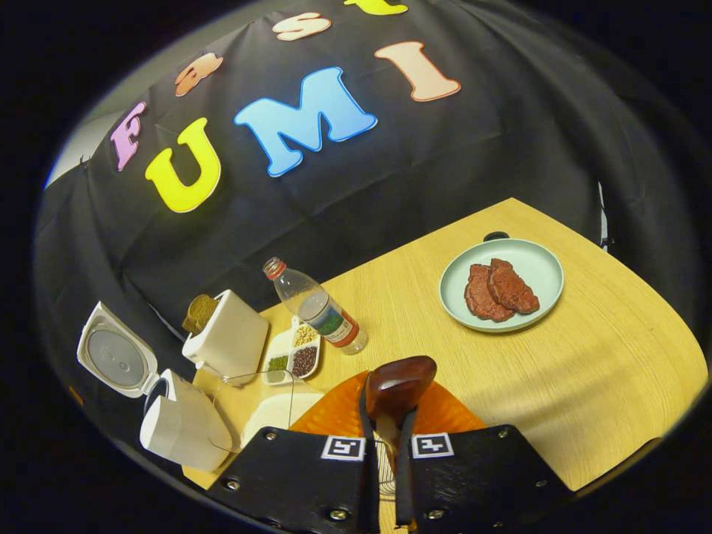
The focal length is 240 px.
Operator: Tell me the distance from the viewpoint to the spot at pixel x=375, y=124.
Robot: 20.0 in
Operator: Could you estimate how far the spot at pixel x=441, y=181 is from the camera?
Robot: 22.4 in
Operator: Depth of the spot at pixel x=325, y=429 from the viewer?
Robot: 2.9 in
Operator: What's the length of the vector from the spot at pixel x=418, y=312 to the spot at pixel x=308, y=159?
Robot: 19.6 in
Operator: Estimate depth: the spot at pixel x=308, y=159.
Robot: 21.9 in
